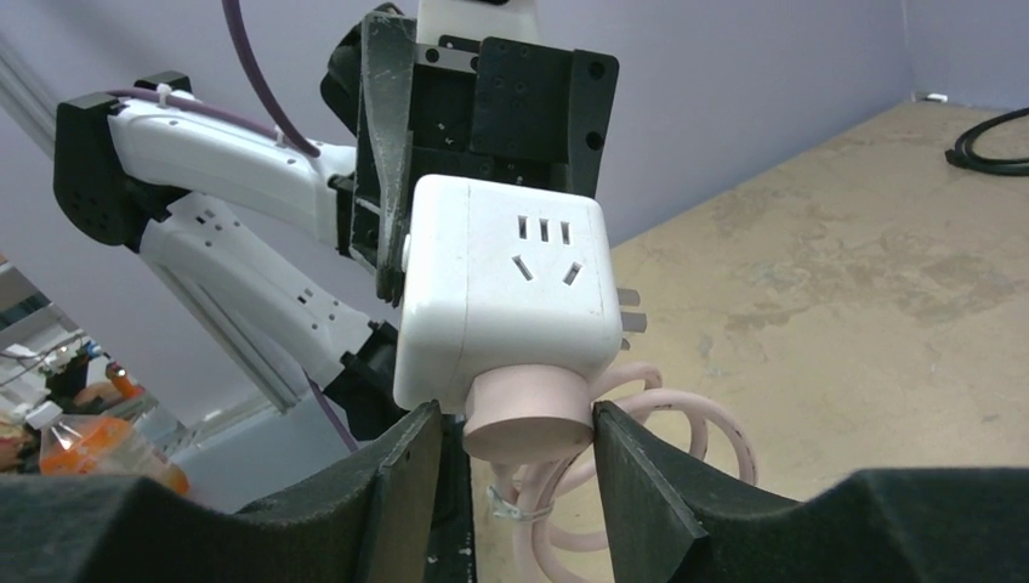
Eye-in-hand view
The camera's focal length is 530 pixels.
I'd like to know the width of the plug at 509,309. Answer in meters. About 0.06 m
